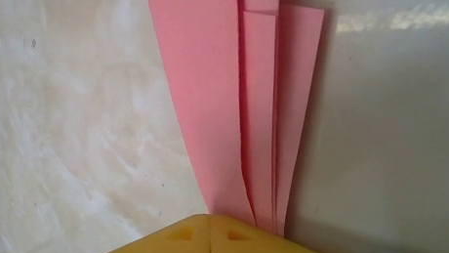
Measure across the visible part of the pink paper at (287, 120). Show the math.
Real size ≈ 4.2 cm
Endpoints: (276, 217), (302, 7)
Apparent size = √((302 - 276)² + (217 - 7)²) = 212 px
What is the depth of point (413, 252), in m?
0.06
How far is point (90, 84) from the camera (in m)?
0.13
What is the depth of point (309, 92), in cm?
7.0
